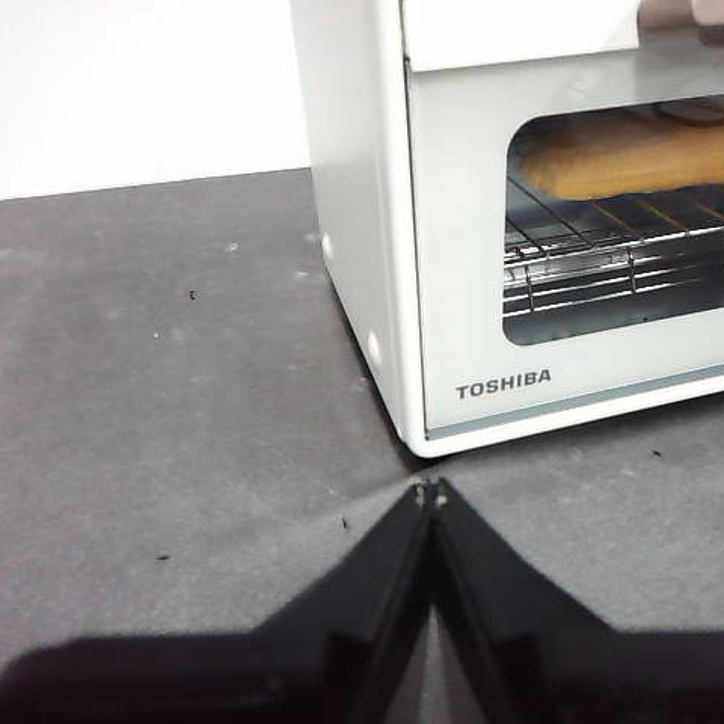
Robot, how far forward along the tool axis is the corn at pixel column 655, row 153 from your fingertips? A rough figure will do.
~10 in
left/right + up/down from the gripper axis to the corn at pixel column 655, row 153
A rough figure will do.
Right 4 in; up 2 in
